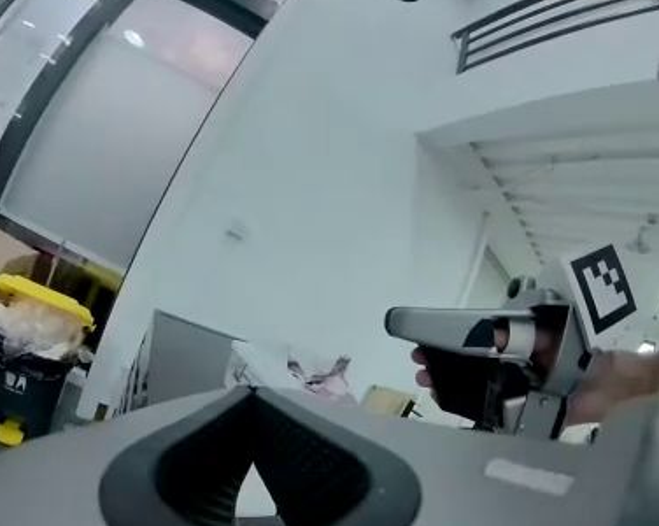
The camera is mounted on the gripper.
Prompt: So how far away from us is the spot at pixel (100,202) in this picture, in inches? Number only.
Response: 40.2

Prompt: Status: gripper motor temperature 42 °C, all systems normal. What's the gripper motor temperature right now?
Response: 42 °C

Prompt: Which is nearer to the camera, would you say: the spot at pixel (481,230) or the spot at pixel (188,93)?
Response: spot at pixel (188,93)

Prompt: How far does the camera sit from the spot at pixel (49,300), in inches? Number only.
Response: 20.7

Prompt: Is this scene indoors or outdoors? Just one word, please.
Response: Indoors

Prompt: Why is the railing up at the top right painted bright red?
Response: It isn't red; it's dark grey.

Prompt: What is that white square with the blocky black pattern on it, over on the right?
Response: It's a printed fiducial marker, similar to a QR code, attached to the hand-held device.

